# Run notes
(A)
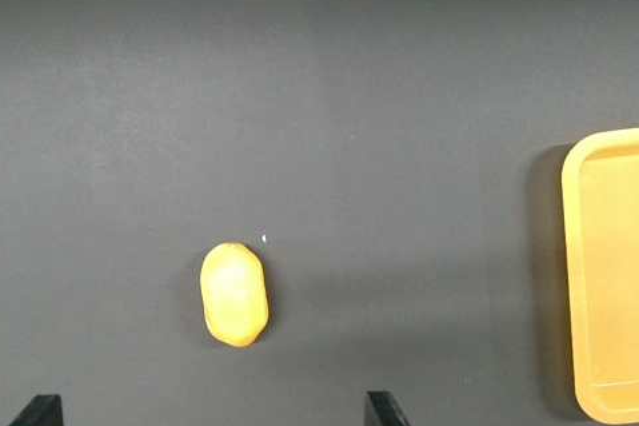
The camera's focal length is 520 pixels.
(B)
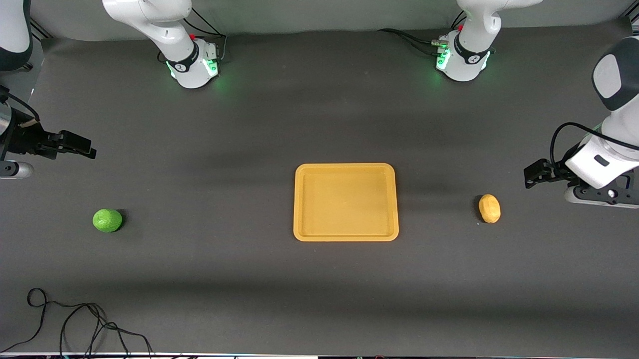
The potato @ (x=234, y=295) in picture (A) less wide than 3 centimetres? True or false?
false

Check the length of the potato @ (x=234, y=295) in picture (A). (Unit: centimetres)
about 9 centimetres

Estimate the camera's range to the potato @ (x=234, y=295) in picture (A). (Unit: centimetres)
about 44 centimetres

